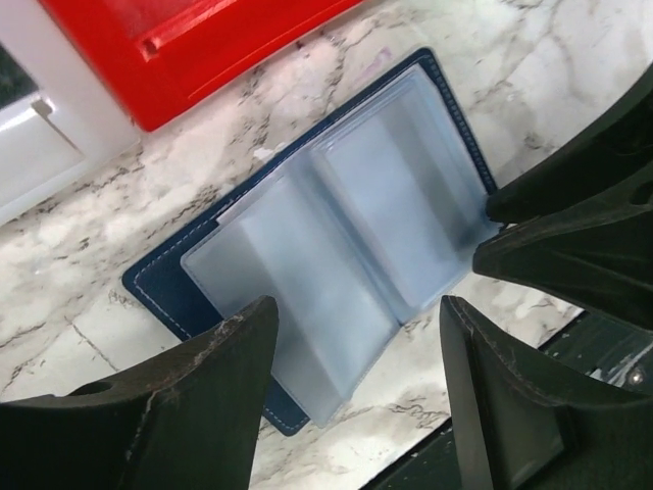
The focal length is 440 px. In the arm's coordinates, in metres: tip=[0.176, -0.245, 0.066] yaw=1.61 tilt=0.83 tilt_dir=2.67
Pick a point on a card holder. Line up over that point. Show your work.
Card holder: pixel (346, 234)
Going straight down, the gripper lands at: (319, 282)
Gap right in the picture ≈ 0.015 m
Gap up in the picture ≈ 0.017 m
Picture right, in the arm's axes = (cos(yaw), sin(yaw)) = (cos(1.61), sin(1.61)) = (-0.039, 0.999)
Picture up, in the arm's axes = (-sin(yaw), cos(yaw)) = (-0.999, -0.039)
Move = gap right · picture right + gap up · picture up = 0.015 · (-0.039, 0.999) + 0.017 · (-0.999, -0.039) = (-0.018, 0.014) m
Target = tip + move = (0.176, -0.245) + (-0.018, 0.014) = (0.158, -0.231) m
Length of the move = √((-0.018)² + 0.014²) = 0.023 m
Lined up before moving (within 0.02 m)? 0.023 ≥ 0.02, so no
